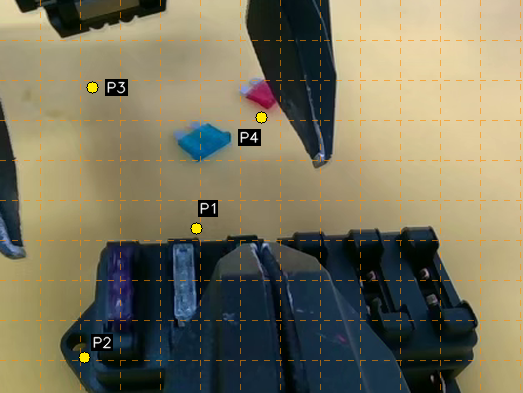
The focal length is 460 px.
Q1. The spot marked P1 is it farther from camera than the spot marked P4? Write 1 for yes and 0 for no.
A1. 0

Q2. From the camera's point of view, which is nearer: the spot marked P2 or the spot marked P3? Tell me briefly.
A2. the spot marked P2

